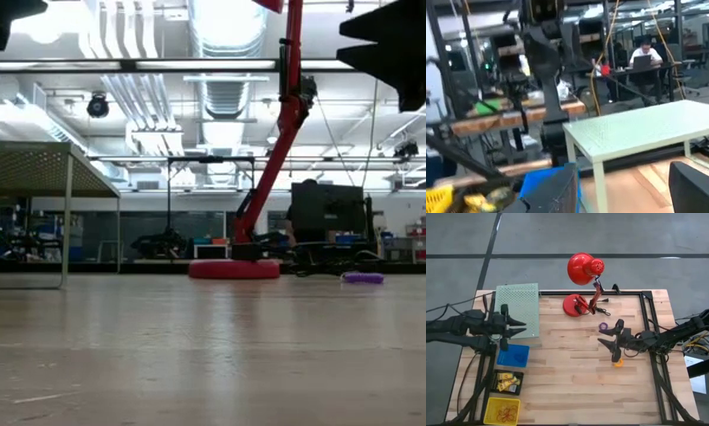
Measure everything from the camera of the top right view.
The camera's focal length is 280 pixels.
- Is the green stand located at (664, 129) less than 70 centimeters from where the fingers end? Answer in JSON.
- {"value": true}
